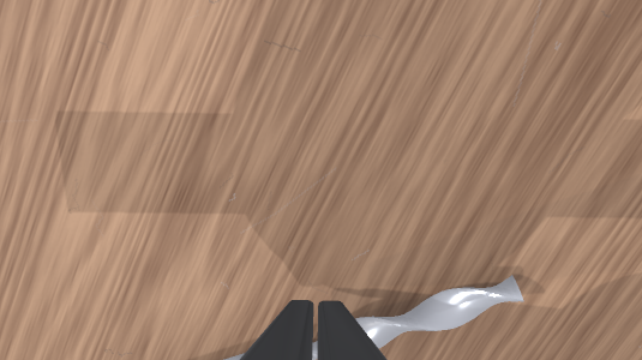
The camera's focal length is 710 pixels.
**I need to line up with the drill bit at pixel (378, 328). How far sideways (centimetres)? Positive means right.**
+1.3

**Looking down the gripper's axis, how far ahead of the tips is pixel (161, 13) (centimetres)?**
0.7

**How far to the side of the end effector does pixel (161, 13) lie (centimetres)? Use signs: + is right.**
-2.8

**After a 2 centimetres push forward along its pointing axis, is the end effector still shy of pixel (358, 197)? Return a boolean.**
false

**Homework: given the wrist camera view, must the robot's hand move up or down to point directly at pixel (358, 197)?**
up

